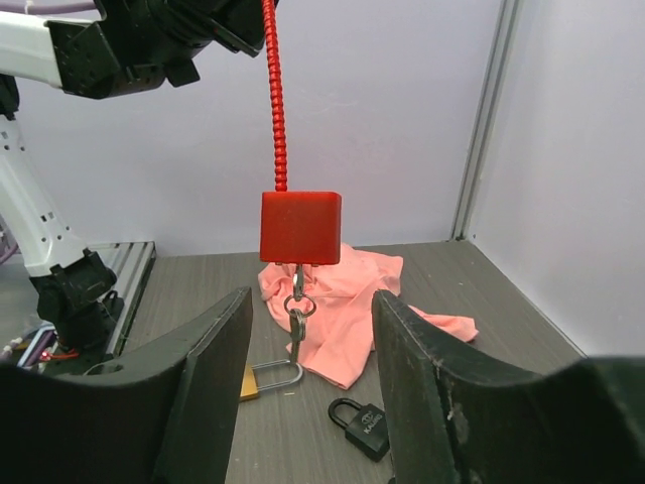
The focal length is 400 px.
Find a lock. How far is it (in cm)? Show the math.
Position in the image: (366, 431)
Edge pixels: (348, 440), (376, 407)
Span in pixels = sqrt((376 - 348)^2 + (440 - 407)^2) = 43 px
Actual span: about 5.3 cm
Depth = focal length * actual span / span in pixels = 400 * 5.3 / 43 = 49.3 cm
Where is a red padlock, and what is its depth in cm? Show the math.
Position in the image: (300, 221)
Edge pixels: (261, 227), (340, 228)
Span in pixels = sqrt((340 - 261)^2 + (228 - 227)^2) = 79 px
Actual span: about 3.0 cm
Depth = focal length * actual span / span in pixels = 400 * 3.0 / 79 = 15.2 cm
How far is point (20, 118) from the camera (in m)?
0.719
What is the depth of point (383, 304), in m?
0.121
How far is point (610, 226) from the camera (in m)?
0.579
